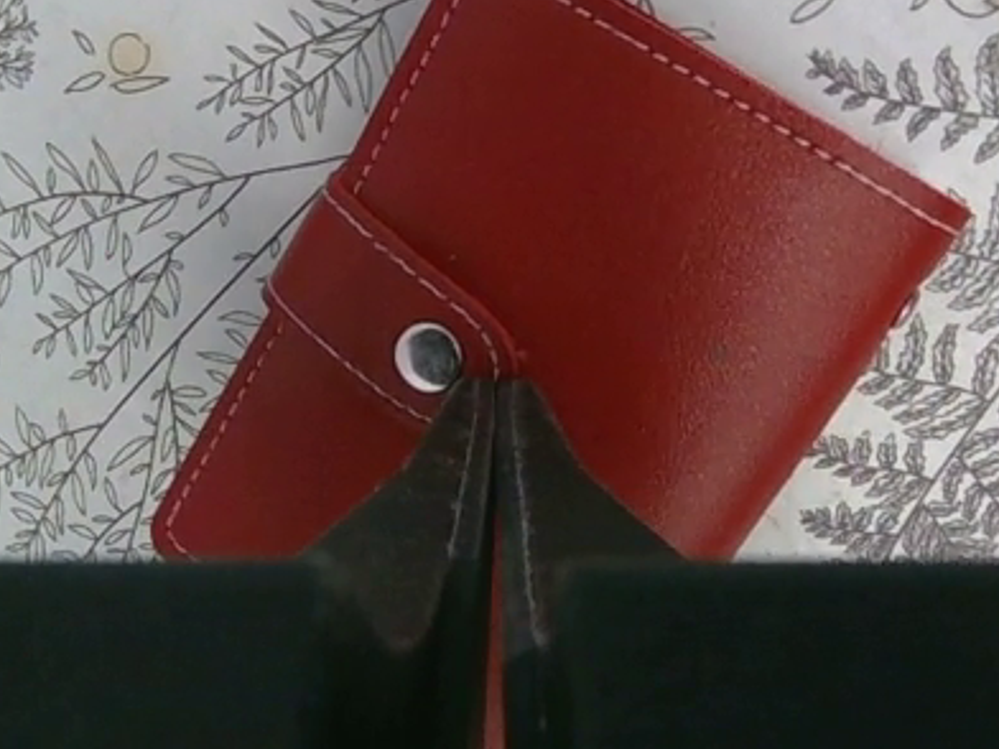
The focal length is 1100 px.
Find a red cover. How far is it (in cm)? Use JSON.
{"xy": [666, 250], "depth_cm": 14.4}
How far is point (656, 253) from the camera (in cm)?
14.4
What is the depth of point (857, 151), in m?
0.138
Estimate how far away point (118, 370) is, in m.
0.190
